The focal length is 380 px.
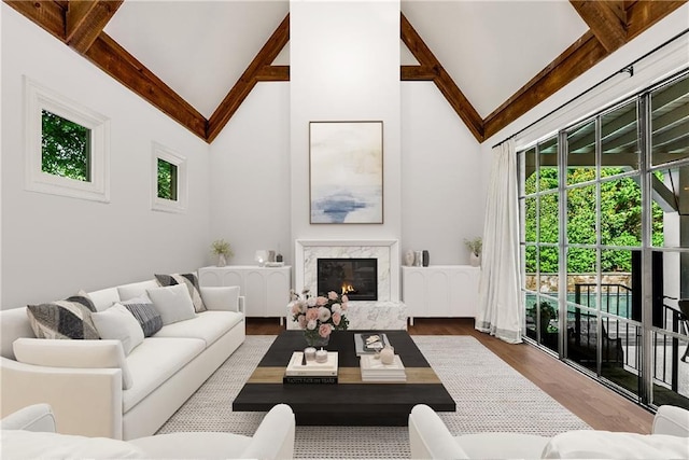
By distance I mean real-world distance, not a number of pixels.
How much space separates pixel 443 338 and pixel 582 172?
7.76 feet

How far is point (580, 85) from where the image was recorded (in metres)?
3.41

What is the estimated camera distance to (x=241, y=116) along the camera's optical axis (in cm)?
601

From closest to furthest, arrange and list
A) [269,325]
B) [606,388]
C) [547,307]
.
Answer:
1. [606,388]
2. [547,307]
3. [269,325]

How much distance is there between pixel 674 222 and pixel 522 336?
242 centimetres

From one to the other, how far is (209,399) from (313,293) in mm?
2521

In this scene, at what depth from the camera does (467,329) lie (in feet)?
16.7

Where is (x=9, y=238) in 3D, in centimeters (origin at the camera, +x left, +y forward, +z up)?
(219, 250, -6)

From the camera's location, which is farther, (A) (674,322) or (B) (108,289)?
(B) (108,289)

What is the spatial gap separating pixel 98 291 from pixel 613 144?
4.38 metres

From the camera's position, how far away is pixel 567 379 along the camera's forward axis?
330 cm

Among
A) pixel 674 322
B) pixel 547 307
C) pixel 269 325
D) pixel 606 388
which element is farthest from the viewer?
pixel 269 325

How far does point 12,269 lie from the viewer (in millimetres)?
2510

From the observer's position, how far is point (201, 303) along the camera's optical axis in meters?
4.10

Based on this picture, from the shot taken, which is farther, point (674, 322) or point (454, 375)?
point (454, 375)

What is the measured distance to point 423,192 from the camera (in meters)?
5.91

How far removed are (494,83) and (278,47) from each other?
3.28 m

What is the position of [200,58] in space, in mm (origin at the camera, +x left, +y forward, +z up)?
(1807, 4801, 2152)

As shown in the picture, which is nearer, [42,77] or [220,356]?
[42,77]

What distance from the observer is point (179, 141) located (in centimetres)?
502

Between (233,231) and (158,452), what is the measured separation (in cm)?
475

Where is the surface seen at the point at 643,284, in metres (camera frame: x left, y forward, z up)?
(-2.22, 2.83, -0.41)

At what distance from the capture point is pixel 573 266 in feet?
12.2
